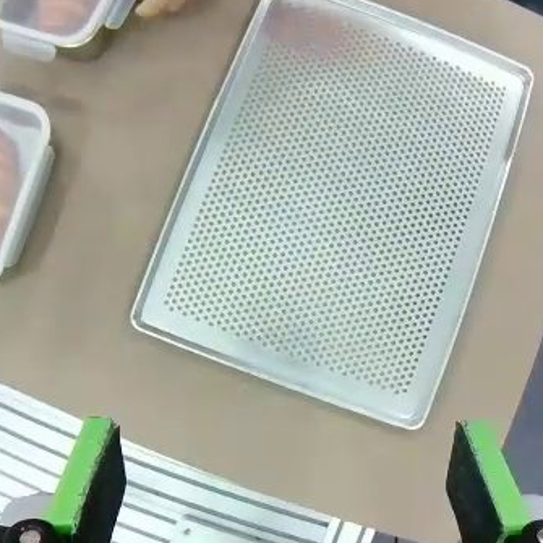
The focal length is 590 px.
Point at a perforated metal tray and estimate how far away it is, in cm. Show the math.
Pixel: (347, 193)
Edge pixels: (197, 146), (483, 251)
Size in the image = √((483 - 197)² + (251 - 146)²) = 305 px
True size ≈ 30.9 cm
Distance from the camera = focal length × true size / size in the image = 590 × 30.9 / 305 = 59.8 cm
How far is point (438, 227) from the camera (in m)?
0.58
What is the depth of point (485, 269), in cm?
57.9
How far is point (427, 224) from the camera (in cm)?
58.1
